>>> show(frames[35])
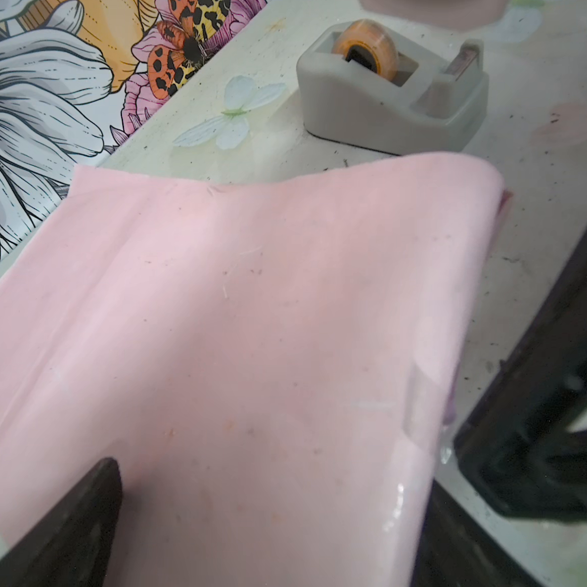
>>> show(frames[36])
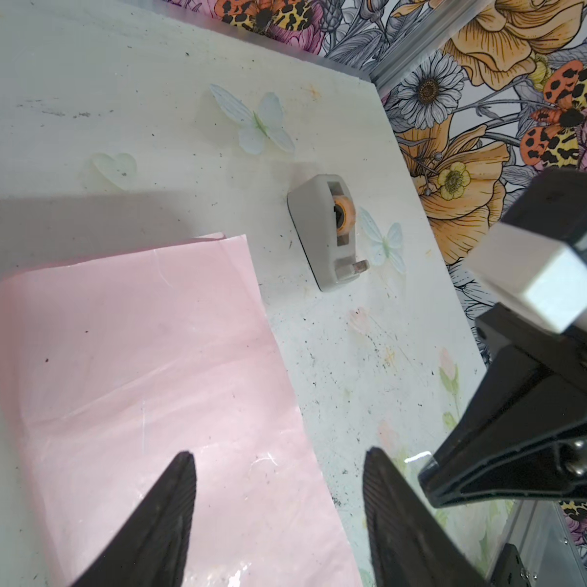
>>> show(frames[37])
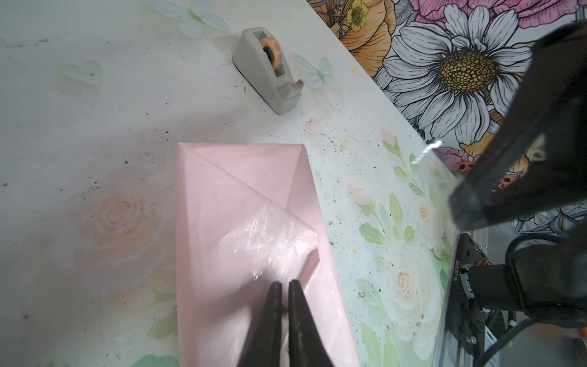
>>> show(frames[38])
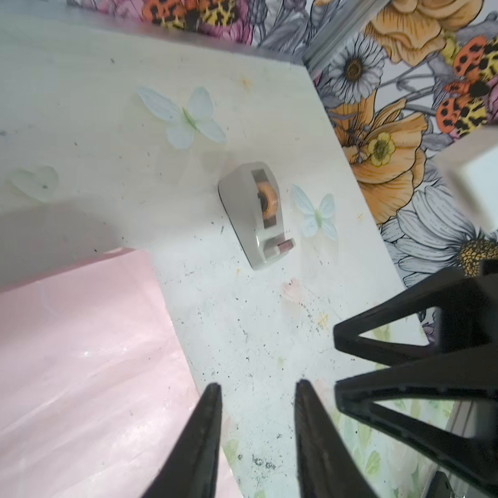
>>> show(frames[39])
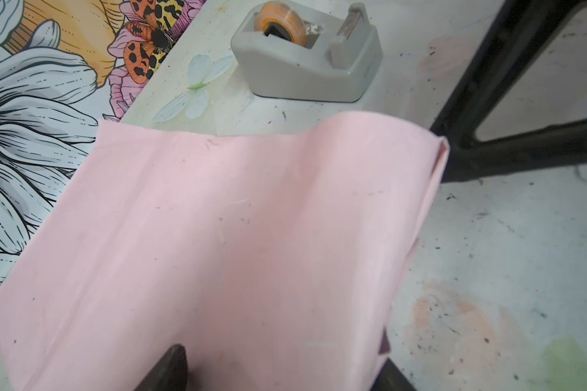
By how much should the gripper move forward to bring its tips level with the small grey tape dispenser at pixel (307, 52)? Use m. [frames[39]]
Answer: 0.176 m along the approach axis.
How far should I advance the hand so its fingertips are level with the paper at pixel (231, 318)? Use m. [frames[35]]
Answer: Roughly 0.031 m.
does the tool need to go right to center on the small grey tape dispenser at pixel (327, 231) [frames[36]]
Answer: Yes
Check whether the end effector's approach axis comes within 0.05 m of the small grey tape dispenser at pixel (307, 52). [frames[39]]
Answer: No
